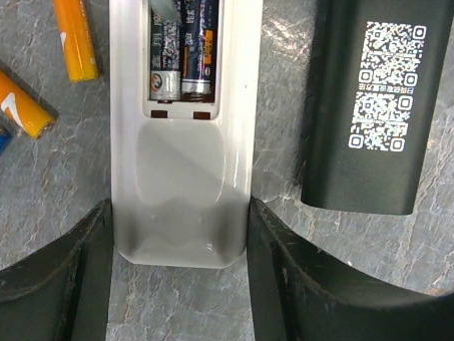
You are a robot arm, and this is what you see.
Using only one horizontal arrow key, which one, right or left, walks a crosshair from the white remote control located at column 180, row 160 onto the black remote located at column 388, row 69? right
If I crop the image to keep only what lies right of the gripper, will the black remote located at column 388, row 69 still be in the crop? yes
